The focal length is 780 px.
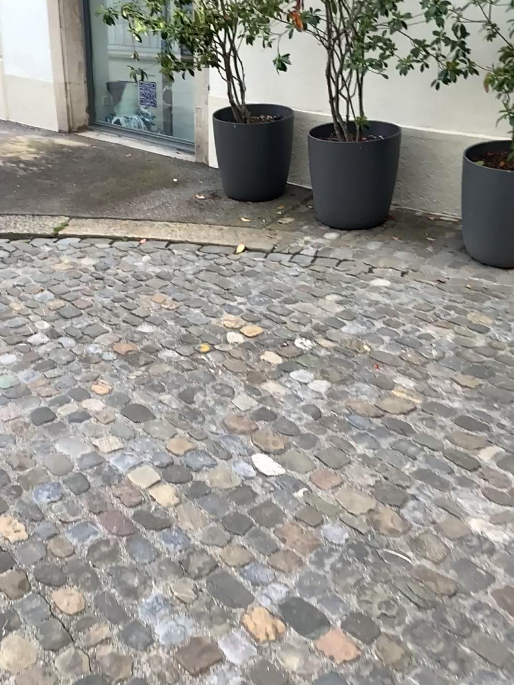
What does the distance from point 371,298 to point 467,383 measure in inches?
33.4

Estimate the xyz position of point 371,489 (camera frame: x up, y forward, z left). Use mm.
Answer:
(-444, 2420, -345)

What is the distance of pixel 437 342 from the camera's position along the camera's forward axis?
10.9 feet

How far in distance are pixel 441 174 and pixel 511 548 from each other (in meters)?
2.93

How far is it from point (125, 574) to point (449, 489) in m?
0.99

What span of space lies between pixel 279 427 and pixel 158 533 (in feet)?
2.15

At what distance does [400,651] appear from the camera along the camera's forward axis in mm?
1875

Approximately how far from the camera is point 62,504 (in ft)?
7.78

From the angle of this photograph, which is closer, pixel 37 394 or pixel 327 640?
pixel 327 640

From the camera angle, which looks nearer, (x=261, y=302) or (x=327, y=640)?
(x=327, y=640)

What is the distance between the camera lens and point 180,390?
298 centimetres

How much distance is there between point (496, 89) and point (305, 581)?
278 centimetres

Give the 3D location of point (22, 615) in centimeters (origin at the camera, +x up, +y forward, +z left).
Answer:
(-68, 199, 59)

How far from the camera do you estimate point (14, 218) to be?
4.85 meters

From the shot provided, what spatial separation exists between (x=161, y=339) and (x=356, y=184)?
168 centimetres

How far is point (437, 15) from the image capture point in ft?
11.8

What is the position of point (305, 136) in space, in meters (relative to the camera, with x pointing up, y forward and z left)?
(1.31, 4.94, -0.31)

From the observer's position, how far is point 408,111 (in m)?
4.71

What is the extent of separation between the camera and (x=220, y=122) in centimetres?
485

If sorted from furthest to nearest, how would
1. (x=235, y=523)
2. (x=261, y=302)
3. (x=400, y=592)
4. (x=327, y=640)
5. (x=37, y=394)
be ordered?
(x=261, y=302) → (x=37, y=394) → (x=235, y=523) → (x=400, y=592) → (x=327, y=640)

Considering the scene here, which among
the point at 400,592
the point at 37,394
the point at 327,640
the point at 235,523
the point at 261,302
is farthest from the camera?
the point at 261,302

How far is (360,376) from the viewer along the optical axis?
3.06m

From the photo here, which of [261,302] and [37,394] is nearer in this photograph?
[37,394]
